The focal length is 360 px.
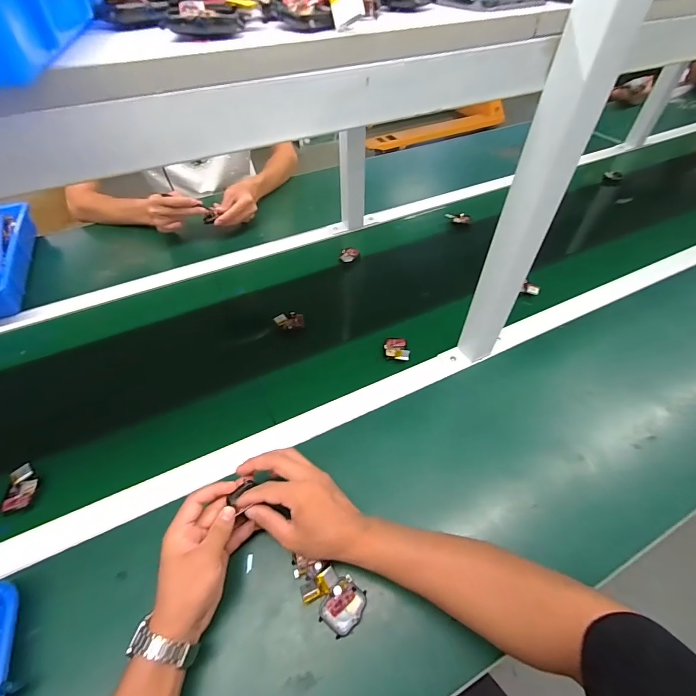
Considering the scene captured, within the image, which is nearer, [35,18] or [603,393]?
[35,18]

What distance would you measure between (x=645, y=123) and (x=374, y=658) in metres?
1.335

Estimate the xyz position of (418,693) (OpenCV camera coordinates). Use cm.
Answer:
(6.5, 31.4, 32.5)

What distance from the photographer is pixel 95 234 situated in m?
0.848

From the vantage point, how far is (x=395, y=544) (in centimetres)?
35.3

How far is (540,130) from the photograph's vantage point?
339mm

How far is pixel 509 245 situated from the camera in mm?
424

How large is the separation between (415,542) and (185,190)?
0.981 m

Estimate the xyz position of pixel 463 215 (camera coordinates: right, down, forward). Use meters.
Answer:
(0.264, -0.305, 0.820)

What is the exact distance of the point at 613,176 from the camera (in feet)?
2.995

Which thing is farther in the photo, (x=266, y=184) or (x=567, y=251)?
(x=567, y=251)

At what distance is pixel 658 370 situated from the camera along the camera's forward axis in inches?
21.16

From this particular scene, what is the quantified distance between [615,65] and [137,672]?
2.082ft

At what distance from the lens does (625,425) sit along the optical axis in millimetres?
490

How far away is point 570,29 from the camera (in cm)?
28.8

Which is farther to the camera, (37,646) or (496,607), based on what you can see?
(37,646)

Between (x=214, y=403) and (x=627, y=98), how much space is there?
5.101 ft

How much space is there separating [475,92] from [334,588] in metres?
0.486

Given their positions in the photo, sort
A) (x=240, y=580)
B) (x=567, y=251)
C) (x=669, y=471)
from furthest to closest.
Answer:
1. (x=567, y=251)
2. (x=669, y=471)
3. (x=240, y=580)

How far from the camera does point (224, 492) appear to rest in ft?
1.250

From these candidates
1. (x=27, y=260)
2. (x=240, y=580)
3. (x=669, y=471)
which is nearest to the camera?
(x=240, y=580)

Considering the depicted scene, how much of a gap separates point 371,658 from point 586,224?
1301 mm

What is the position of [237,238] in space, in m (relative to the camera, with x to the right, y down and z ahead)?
(-0.267, -0.263, 0.865)
